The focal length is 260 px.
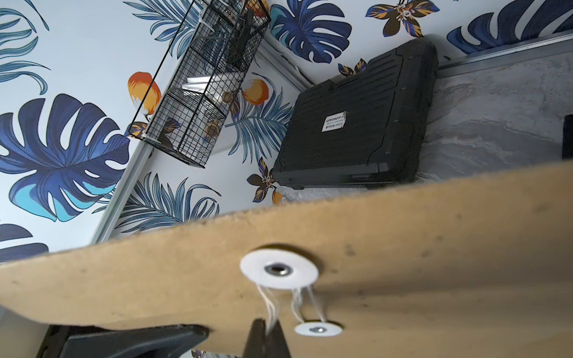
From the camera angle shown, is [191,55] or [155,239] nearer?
[155,239]

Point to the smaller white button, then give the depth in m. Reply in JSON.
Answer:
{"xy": [318, 330], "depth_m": 0.141}

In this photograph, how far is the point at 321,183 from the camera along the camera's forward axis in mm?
603

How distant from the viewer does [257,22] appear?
0.60 metres

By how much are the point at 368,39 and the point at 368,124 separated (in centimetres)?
21.4

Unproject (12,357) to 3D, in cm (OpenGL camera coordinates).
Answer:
(-15.6, -9.5, -13.0)

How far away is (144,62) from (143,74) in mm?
26

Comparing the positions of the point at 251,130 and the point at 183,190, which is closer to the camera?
the point at 183,190

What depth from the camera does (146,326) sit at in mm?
145

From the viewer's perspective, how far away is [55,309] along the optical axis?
0.11 m

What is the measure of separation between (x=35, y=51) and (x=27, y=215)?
0.30 meters

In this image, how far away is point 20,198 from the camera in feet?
1.53

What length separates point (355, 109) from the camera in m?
0.57

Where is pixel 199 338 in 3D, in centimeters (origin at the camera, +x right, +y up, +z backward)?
(-5.5, -9.2, -15.1)

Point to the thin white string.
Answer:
(271, 313)

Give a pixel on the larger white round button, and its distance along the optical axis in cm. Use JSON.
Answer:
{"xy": [279, 270], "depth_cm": 8.3}

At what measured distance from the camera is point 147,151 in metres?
0.57

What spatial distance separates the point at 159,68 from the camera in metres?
0.57

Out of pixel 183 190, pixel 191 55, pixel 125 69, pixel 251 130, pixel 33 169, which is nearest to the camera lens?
pixel 33 169

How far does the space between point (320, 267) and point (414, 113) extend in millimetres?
475
